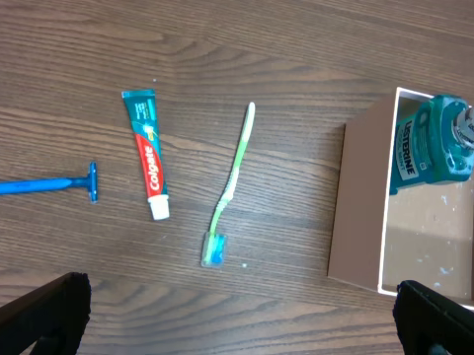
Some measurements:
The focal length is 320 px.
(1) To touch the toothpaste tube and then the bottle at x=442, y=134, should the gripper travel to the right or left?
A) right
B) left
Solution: A) right
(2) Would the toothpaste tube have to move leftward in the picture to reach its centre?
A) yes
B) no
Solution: B) no
